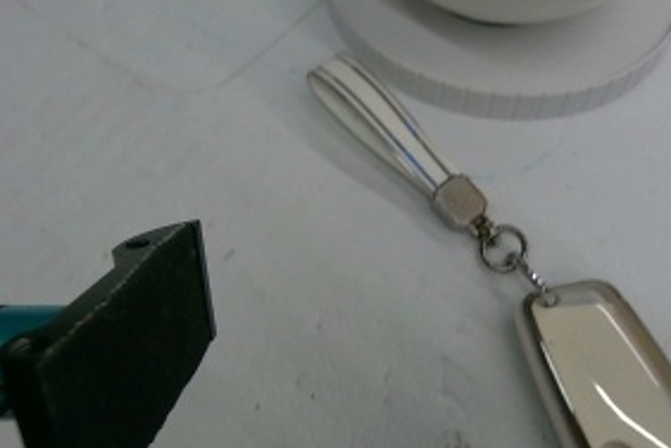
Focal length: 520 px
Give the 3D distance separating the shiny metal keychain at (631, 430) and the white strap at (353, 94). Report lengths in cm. It comes to 14.6 centimeters.
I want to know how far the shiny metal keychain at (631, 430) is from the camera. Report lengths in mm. It's about 151 millimeters away.
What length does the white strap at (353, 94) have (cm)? close to 6.6 centimeters
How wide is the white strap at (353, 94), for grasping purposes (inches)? My estimate is 0.8 inches.
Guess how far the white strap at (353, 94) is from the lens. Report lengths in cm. Somewhere near 19.6 centimeters.
